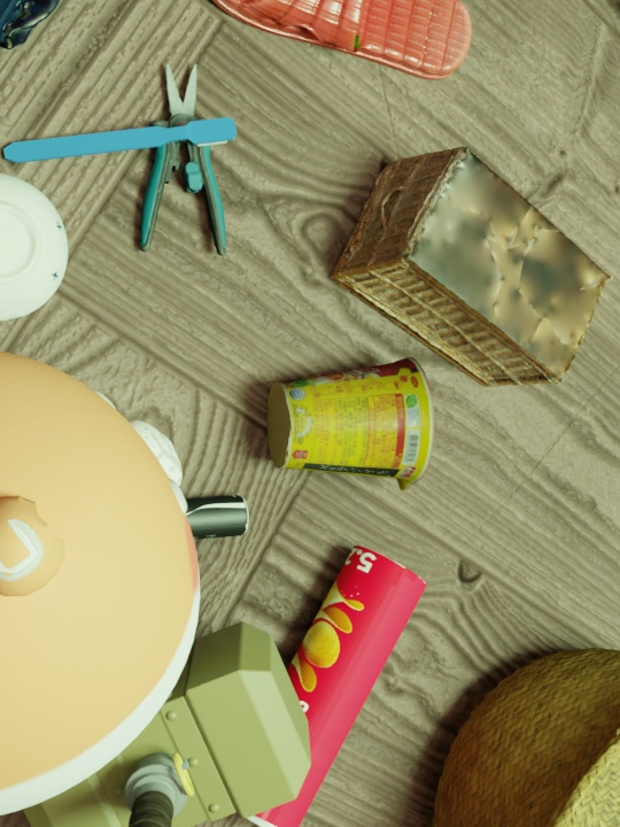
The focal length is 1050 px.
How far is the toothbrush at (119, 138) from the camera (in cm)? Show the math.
Edge pixels: (3, 155), (237, 129)
Actual size across the line of sight: about 17.1 cm
Size in pixels = sqrt((237 - 3)^2 + (155 - 129)^2) = 235 px
Distance = focal length * actual size / size in pixels = 1050 * 17.1 / 235 = 76.4 cm
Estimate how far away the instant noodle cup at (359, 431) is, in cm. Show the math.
Edge pixels: (267, 423), (432, 423)
Actual size across the line of sight: about 13.0 cm
Size in pixels = 432 - 267 = 165 px
Distance = focal length * actual size / size in pixels = 1050 * 13.0 / 165 = 82.7 cm
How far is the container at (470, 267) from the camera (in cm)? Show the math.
Edge pixels: (369, 193), (581, 340)
Actual size across the line of sight: about 21.1 cm
Size in pixels = sqrt((581 - 369)^2 + (340 - 193)^2) = 258 px
Distance = focal length * actual size / size in pixels = 1050 * 21.1 / 258 = 85.9 cm
